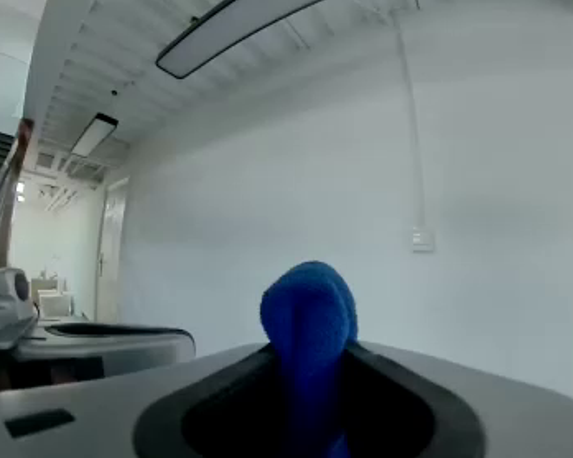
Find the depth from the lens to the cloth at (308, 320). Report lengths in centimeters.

9.4

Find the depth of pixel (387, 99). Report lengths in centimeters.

102.8

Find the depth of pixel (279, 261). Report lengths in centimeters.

127.8

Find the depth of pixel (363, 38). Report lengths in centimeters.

114.5

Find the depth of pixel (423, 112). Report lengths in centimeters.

92.3

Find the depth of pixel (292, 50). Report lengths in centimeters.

143.5

